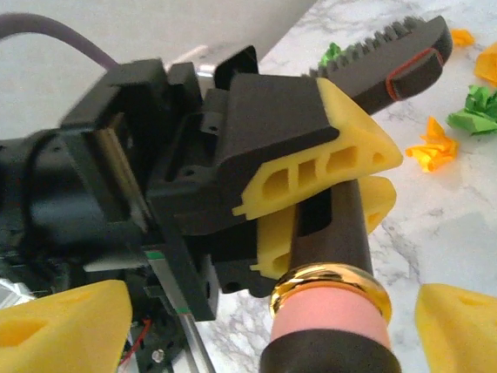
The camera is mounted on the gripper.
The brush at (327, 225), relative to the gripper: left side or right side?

Right

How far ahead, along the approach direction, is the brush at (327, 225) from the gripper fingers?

Approx. 1.3 cm

